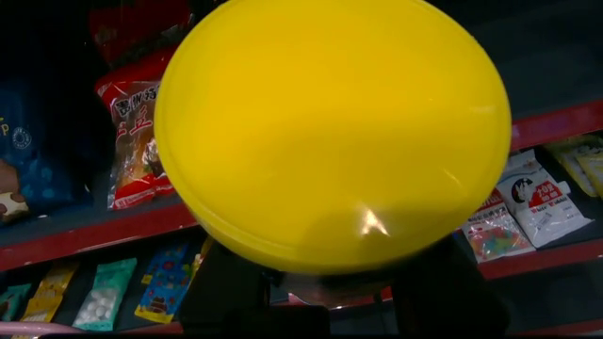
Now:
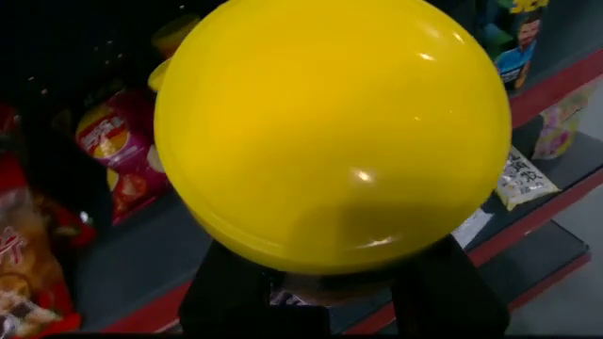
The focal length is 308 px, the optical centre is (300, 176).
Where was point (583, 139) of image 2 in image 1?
out of view
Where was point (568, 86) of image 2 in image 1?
out of view
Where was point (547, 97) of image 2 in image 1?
out of view
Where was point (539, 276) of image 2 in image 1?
out of view
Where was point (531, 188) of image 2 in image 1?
out of view
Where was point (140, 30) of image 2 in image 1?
out of view
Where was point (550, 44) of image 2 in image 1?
out of view
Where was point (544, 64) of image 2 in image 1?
out of view
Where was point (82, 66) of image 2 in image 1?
out of view
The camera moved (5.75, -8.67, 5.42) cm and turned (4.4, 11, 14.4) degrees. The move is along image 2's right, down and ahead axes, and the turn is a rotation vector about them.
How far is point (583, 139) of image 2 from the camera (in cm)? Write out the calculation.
Same point in image 1: out of view, so can't triangulate
Estimated depth ≈ 82.3 cm
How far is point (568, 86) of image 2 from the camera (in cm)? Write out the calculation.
Same point in image 1: out of view, so can't triangulate
Estimated depth ≈ 42.5 cm
